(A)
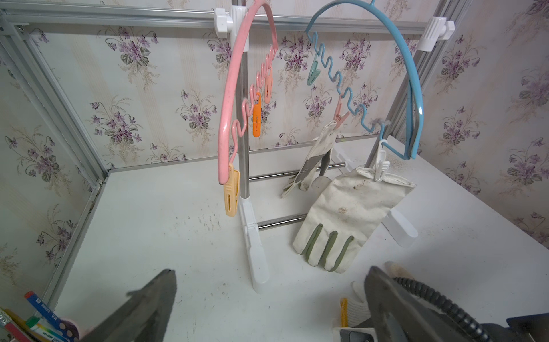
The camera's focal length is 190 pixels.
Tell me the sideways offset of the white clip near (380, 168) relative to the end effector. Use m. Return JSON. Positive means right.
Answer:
{"right_m": 0.191}
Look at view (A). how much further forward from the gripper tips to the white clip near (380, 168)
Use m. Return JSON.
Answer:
{"value_m": 0.236}
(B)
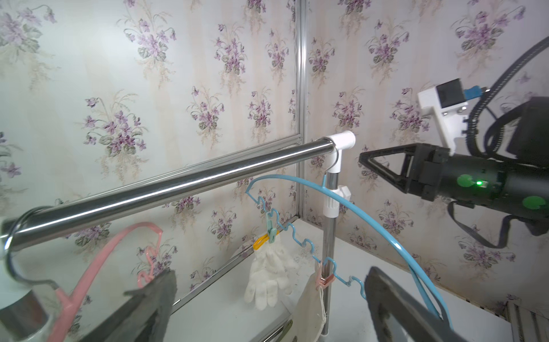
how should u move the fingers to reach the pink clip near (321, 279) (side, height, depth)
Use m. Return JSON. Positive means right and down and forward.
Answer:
{"right_m": 0.099, "down_m": 0.265, "forward_m": 0.181}
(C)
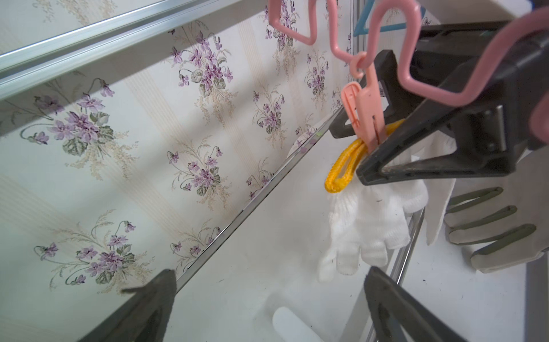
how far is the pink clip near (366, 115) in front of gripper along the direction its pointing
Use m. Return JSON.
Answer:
{"value_m": 0.065}
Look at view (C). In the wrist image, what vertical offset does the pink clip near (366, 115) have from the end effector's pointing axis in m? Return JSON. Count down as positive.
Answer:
{"down_m": -0.060}
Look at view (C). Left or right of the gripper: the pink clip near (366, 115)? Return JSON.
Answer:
{"value": "right"}
